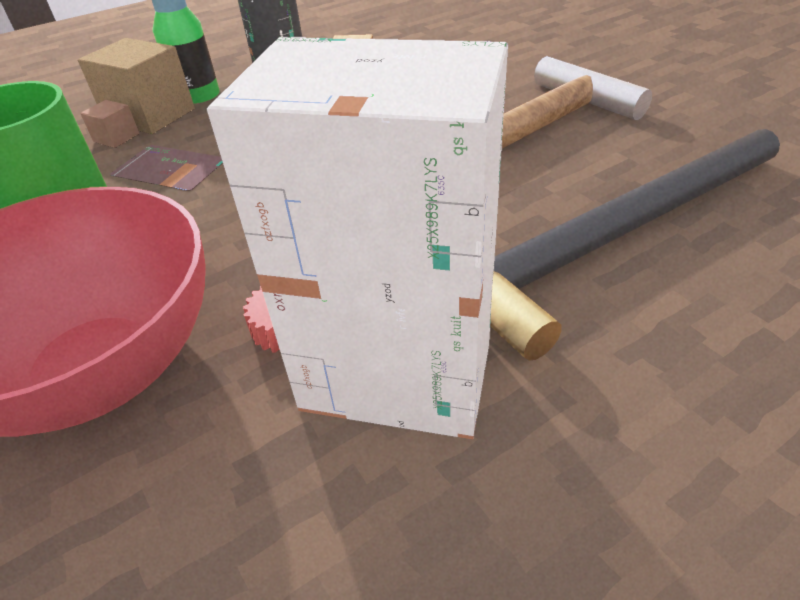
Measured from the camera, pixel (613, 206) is 0.380 m away.
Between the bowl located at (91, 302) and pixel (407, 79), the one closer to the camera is pixel (407, 79).
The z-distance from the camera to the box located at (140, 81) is 0.524 m.
